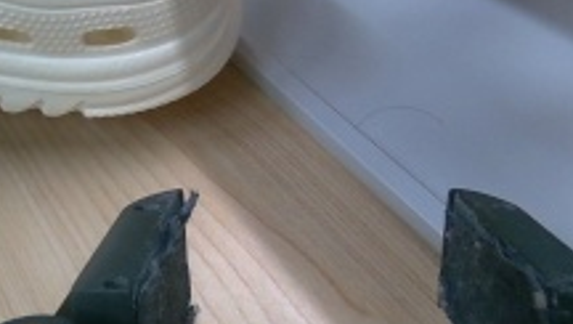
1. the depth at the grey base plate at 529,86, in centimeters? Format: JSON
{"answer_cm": 22.6}
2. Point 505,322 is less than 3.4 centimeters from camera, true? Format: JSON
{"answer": false}
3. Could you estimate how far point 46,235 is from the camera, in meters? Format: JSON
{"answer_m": 0.236}
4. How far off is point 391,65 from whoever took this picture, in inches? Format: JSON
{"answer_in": 9.7}
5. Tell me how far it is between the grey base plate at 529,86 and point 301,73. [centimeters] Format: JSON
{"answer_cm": 9.2}
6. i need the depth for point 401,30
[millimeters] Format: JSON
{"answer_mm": 257}
